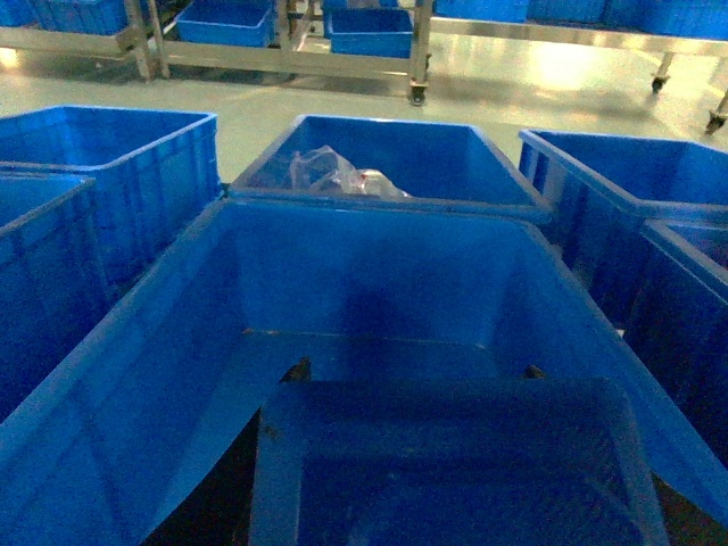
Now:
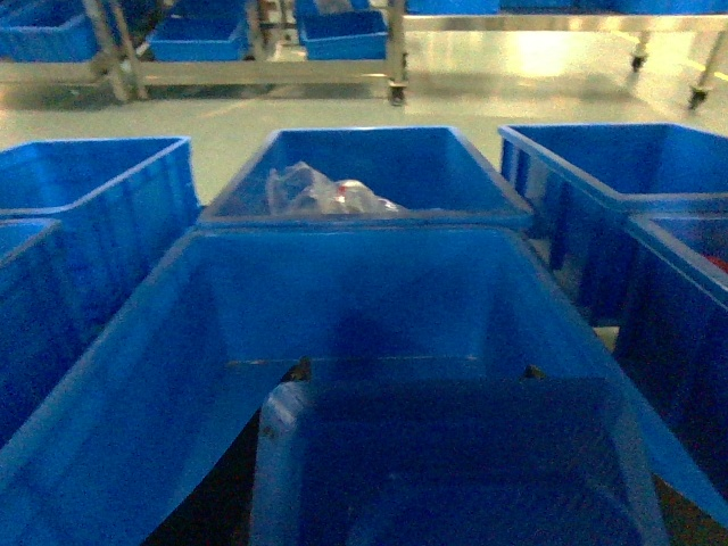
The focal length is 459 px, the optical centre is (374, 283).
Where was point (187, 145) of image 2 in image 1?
[214, 121]
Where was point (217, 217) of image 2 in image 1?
[247, 188]
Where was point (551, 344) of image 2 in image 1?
[564, 328]
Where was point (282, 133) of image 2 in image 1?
[307, 118]
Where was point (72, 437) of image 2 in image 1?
[112, 368]
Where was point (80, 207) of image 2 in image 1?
[113, 168]
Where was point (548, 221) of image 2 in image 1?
[564, 222]
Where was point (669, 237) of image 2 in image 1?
[684, 242]
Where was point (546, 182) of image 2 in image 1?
[564, 186]
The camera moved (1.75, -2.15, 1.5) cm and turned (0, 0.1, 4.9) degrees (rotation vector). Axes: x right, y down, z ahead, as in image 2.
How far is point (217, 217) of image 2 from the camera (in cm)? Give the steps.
In image 1: (247, 188)
Lens distortion: small
Corrected for the turn = (247, 188) rotated by (0, -0.1, -4.9) degrees = (238, 199)
Shift in x = 238 - 217 = 21 px
Pixels from centre = 238 - 374 = -136 px
Depth = (focal length · move right - pixels from centre · move ahead) / shift = (459 · 1.75 - (-136) · 1.5) / 21 = (803.25 - (-204)) / 21 = 1007.25 / 21 = 48.0 cm
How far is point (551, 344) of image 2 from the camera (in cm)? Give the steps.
In image 1: (564, 328)
Lens distortion: small
Corrected for the turn = (564, 328) rotated by (0, -0.1, -4.9) degrees = (566, 312)
Shift in y = 312 - 344 = -32 px
Pixels from centre = 312 - 283 = 29 px
Depth = (focal length · move down - pixels from centre · move ahead) / shift = (459 · (-2.15) - 29 · 1.5) / (-32) = (-986.85 - 43.5) / (-32) = -1030.35 / (-32) = 32.2 cm
